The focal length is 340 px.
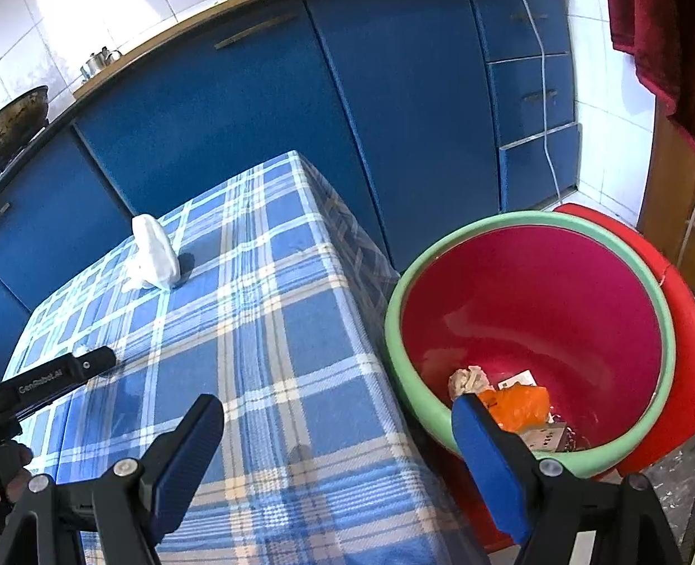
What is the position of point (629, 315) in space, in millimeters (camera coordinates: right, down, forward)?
(262, 25, 235)

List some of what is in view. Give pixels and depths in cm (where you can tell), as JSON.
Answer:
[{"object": "wok", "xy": [0, 131]}, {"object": "orange wrapper", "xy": [519, 405], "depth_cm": 34.0}, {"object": "red stool", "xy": [693, 332]}]

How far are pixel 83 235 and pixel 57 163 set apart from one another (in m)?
0.161

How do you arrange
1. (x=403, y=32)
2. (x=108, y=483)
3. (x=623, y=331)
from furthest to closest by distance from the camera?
(x=403, y=32)
(x=623, y=331)
(x=108, y=483)

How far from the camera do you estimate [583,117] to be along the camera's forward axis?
805mm

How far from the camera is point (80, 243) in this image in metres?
0.533

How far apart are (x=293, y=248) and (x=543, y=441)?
0.292 metres

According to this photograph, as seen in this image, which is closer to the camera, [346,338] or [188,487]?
[188,487]

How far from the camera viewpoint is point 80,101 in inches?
15.06

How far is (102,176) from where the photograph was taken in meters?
0.497

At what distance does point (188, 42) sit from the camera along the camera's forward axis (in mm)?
425

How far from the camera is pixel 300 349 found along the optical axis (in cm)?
18.9

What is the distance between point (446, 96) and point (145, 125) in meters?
0.615

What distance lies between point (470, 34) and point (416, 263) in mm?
654

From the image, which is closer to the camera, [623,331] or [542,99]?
[623,331]

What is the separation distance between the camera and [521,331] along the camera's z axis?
1.265ft

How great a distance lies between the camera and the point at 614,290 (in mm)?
253

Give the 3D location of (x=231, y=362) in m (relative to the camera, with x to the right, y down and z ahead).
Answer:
(-0.071, 0.049, 0.198)
